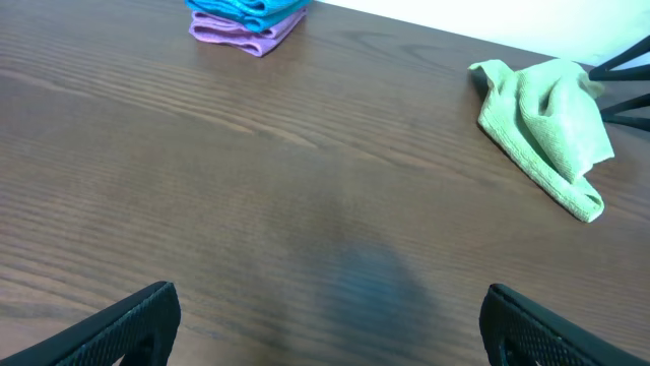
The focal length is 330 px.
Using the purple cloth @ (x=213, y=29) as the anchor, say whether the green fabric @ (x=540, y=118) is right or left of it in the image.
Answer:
right
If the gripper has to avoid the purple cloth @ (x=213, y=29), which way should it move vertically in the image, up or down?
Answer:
down
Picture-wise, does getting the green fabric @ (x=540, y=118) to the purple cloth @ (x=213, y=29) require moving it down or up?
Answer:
up
